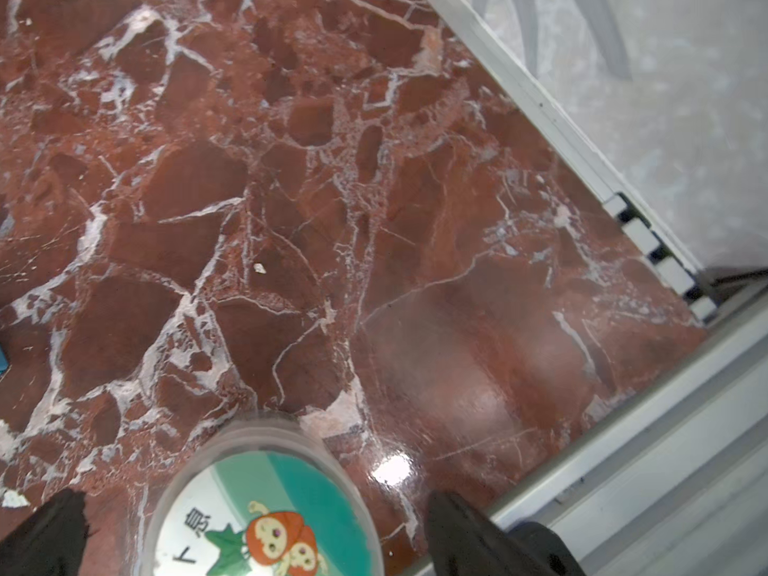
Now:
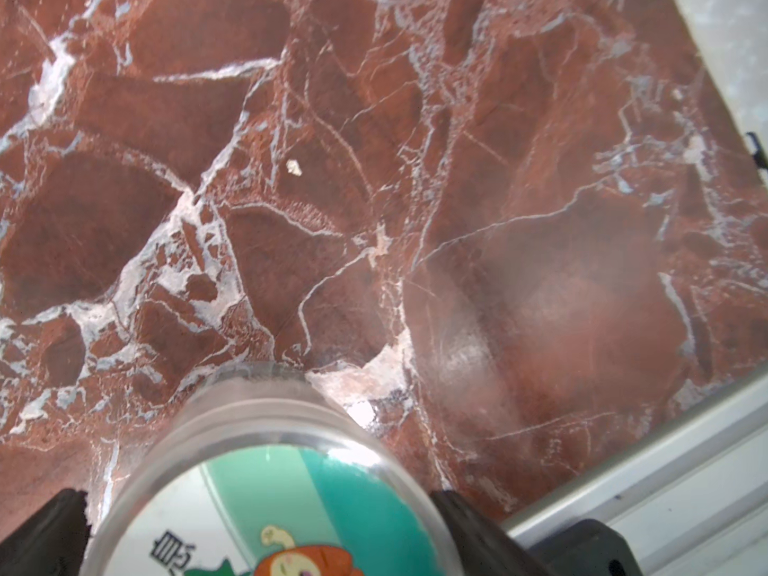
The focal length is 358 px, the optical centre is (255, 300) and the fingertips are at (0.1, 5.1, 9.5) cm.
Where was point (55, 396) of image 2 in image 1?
[100, 453]
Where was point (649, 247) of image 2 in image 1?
[540, 293]
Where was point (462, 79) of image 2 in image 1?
[374, 191]
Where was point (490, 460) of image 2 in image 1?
[438, 476]
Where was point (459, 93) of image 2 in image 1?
[373, 201]
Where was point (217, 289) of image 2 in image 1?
[211, 362]
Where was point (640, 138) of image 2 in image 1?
[517, 213]
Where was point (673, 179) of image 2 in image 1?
[550, 240]
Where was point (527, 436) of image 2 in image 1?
[466, 454]
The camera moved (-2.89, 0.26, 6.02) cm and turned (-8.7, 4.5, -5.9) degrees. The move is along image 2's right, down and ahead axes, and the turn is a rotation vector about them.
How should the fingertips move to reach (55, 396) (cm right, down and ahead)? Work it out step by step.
Match in image 1: (100, 453)
Lens distortion: small, but non-square pixels can throw off triangulation
Depth ≈ 15.9 cm
Right of the camera ≈ -8.9 cm
Down from the camera ≈ 4.0 cm
From the fingertips = (right, down, depth) - fingertips = (-8.9, 4.0, 15.9) - (0.1, 5.1, 9.5) = (-9.0, -1.1, 6.4) cm
Between the fingers? no
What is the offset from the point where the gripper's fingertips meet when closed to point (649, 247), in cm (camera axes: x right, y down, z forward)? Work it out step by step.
Match in image 1: (540, 293)
Lens distortion: small
Corrected for the turn = (540, 293) rotated by (8.7, -4.5, 5.9) degrees = (501, 267)
Shift in x = 501 - 649 = -148 px
Pixels from centre = 501 - 255 = 246 px
Depth = (focal length × move right - pixels from centre × move ahead) / shift = (358 × (-2.89) - 246 × 6.02) / (-148) = (-1034.62 - 1480.92) / (-148) = -2515.54 / (-148) = 17.0 cm
Right of the camera ≈ 18.8 cm
Down from the camera ≈ -2.3 cm
From the fingertips = (right, down, depth) - fingertips = (18.8, -2.3, 17.0) - (0.1, 5.1, 9.5) = (18.7, -7.4, 7.5) cm
Between the fingers? no
